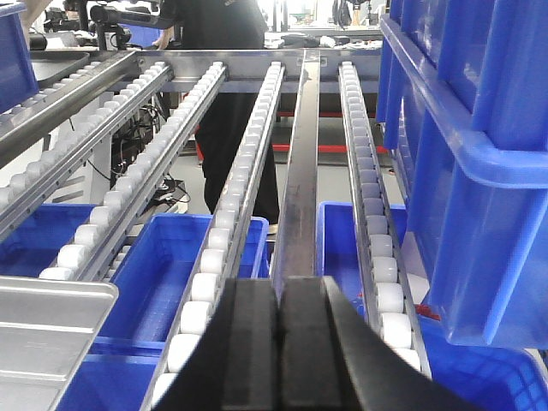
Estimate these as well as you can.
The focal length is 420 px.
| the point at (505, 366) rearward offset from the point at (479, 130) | 49.0 cm |
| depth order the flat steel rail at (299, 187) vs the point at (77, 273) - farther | the flat steel rail at (299, 187) |
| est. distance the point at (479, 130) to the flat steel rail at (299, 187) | 27.6 cm |
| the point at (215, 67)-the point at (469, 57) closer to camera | the point at (469, 57) |
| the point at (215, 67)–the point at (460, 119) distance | 81.9 cm |
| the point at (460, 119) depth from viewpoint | 27.5 cm |
